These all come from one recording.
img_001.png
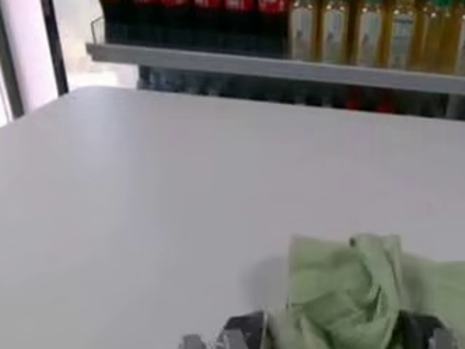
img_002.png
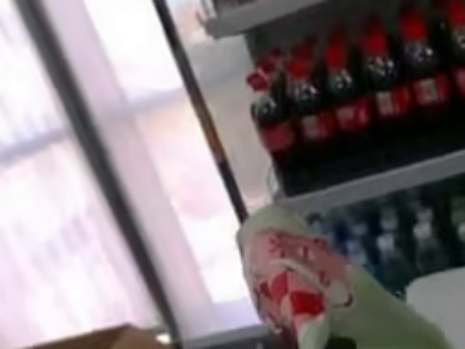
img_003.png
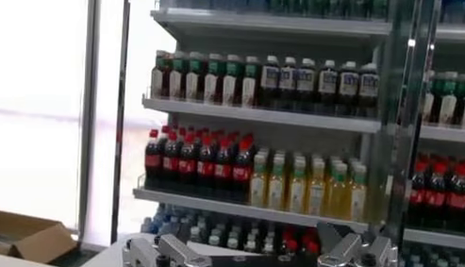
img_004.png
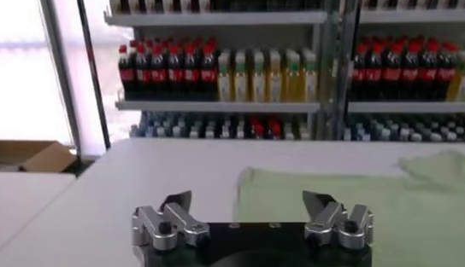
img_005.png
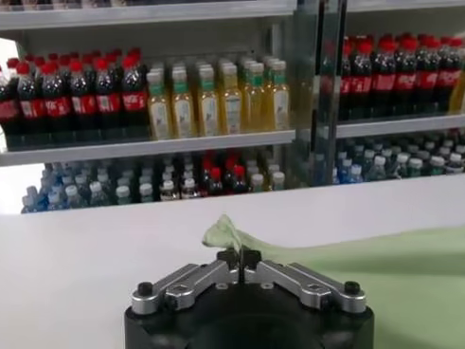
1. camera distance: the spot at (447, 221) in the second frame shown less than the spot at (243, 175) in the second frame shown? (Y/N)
Y
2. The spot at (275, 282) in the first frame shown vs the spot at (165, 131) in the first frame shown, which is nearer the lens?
spot at (275, 282) in the first frame shown
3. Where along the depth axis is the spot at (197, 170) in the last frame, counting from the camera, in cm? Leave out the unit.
110.4
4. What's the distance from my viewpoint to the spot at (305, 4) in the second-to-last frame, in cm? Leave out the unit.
110.0
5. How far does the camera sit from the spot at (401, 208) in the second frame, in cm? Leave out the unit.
124.8
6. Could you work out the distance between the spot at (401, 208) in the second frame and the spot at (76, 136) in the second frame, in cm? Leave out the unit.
108.3
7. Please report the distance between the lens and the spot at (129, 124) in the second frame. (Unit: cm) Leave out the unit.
188.6
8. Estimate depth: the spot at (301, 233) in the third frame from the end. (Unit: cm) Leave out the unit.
123.6
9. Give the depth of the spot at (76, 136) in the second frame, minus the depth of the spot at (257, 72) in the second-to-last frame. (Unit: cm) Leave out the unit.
74.2
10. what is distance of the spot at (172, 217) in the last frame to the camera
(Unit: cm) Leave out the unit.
38.6
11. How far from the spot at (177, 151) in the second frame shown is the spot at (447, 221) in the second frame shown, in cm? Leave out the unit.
90.4
